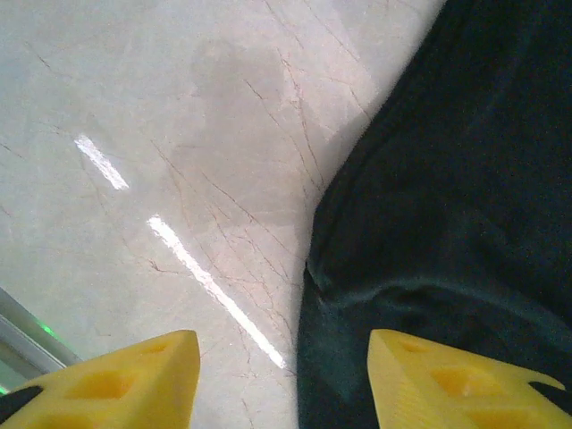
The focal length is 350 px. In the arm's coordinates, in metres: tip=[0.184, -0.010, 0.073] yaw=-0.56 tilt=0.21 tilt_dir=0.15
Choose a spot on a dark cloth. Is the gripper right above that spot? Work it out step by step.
Dark cloth: at (441, 236)
Going straight down, the gripper lands at: (260, 256)
Error right in the picture ≈ 0.075 m
Error up in the picture ≈ 0.008 m
Picture right, in the arm's axes = (cos(yaw), sin(yaw)) = (cos(-0.56), sin(-0.56)) = (0.847, -0.531)
Picture up, in the arm's axes = (-sin(yaw), cos(yaw)) = (0.531, 0.847)
Move = error right × picture right + error up × picture up = 0.075 × (0.847, -0.531) + 0.008 × (0.531, 0.847) = (0.068, -0.033) m
Target = tip + move = (0.184, -0.010) + (0.068, -0.033) = (0.252, -0.043) m
Length of the move = √(0.068² + (-0.033)²) = 0.076 m
Lined up (within 0.02 m)? 0.076 ≥ 0.02, so no
